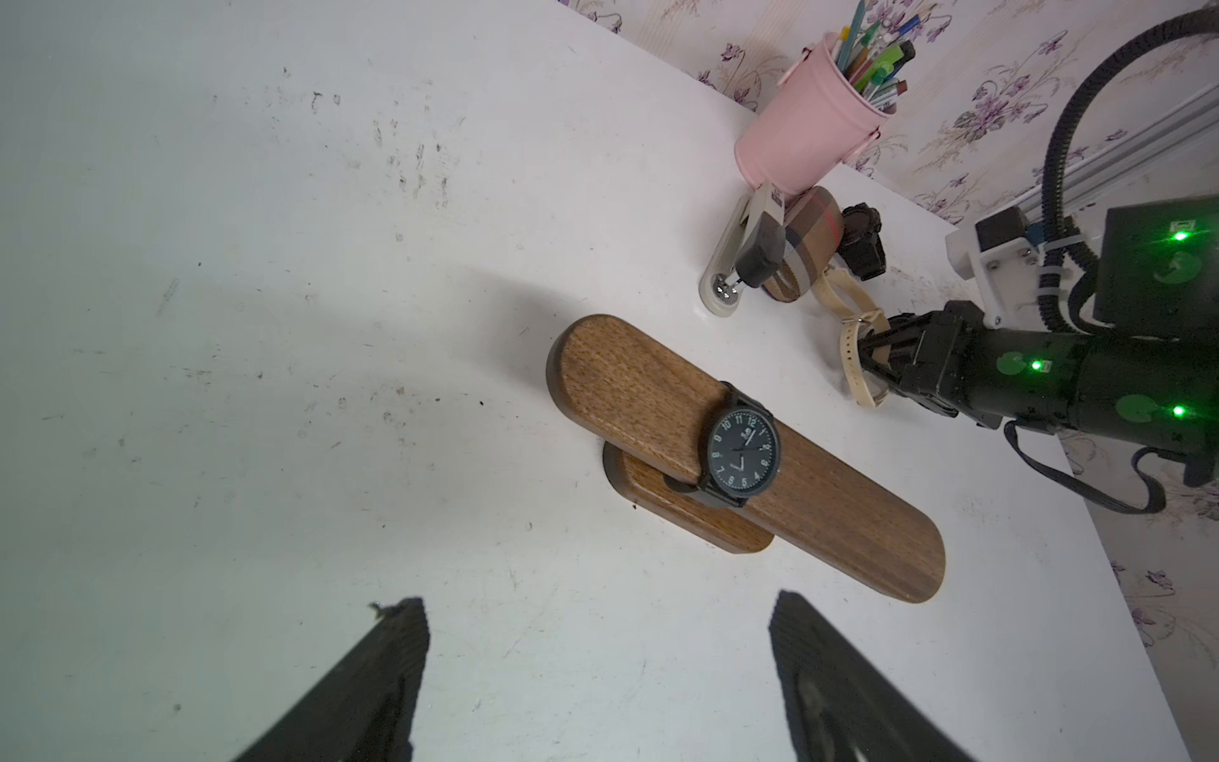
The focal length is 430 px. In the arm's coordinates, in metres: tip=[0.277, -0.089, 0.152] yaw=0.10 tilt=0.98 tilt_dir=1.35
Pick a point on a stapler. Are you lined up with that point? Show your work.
Stapler: at (726, 277)
Spot straight below the gripper: (481, 603)
Error right in the picture ≈ 0.171 m
Error up in the picture ≈ 0.225 m
Picture right, in the arm's axes = (cos(yaw), sin(yaw)) = (cos(0.10), sin(0.10)) = (0.995, 0.100)
Picture up, in the arm's axes = (-sin(yaw), cos(yaw)) = (-0.100, 0.995)
Move = error right * picture right + error up * picture up = 0.171 * (0.995, 0.100) + 0.225 * (-0.100, 0.995) = (0.148, 0.241) m
New position = tip + move = (0.277, -0.089) + (0.148, 0.241) = (0.425, 0.152) m
Distance to move = sqrt(0.148^2 + 0.241^2) = 0.283 m
Lined up (within 0.02 m)? 0.283 >= 0.02, so no
